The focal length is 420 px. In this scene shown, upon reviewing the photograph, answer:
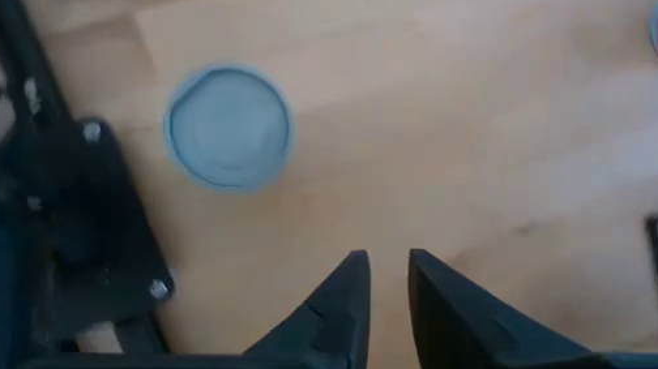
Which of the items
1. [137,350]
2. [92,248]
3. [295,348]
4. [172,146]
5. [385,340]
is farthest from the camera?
[385,340]

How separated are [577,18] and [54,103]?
0.38 m

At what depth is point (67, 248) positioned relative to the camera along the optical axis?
246 mm

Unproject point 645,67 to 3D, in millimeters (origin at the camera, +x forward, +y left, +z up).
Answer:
(346, -268, 99)

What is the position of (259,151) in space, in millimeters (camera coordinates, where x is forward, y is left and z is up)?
(222, 36, 17)

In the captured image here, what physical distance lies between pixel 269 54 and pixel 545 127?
225 millimetres

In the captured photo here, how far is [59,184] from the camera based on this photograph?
0.25m

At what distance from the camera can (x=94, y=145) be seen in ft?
0.86

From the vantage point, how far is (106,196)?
26.8 cm

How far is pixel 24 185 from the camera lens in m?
0.24

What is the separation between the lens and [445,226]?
1.090ft

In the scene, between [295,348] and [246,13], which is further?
[246,13]

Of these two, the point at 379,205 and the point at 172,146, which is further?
the point at 379,205

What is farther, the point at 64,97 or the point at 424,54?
the point at 424,54

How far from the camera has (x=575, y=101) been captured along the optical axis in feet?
1.11

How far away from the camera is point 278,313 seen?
318mm

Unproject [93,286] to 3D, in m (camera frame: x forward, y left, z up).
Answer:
(0.266, 0.147, -0.064)

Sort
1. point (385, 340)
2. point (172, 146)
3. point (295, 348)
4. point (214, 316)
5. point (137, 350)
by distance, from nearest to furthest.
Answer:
point (295, 348) → point (172, 146) → point (137, 350) → point (214, 316) → point (385, 340)

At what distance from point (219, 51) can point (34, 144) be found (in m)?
0.13

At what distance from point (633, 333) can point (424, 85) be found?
0.998 ft

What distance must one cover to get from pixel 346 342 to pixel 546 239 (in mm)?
341

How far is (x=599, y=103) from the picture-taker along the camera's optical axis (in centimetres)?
34.3

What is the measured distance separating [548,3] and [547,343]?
13.60 inches
